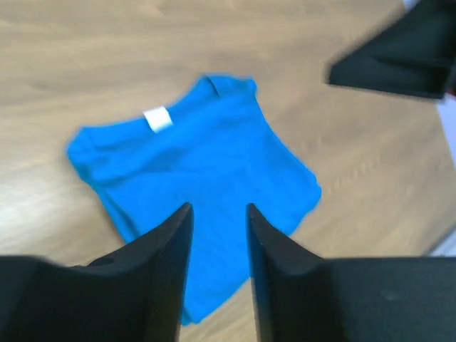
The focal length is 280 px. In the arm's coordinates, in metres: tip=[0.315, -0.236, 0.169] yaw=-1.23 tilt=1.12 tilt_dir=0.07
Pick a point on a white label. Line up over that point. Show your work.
White label: pixel (157, 117)
Where the gripper would land: (150, 217)
Error right in the picture ≈ 0.000 m
Error up in the picture ≈ 0.102 m
Picture right, in the arm's axes = (cos(yaw), sin(yaw)) = (cos(-1.23), sin(-1.23)) = (0.334, -0.942)
Picture up, in the arm's axes = (-sin(yaw), cos(yaw)) = (0.942, 0.334)
Move = error right × picture right + error up × picture up = 0.000 × (0.334, -0.942) + 0.102 × (0.942, 0.334) = (0.096, 0.034) m
New position = tip + move = (0.315, -0.236) + (0.096, 0.034) = (0.411, -0.202) m
Distance to move = √(0.096² + 0.034²) = 0.102 m
Lined up before the move (within 0.02 m)? 0.102 ≥ 0.02, so no
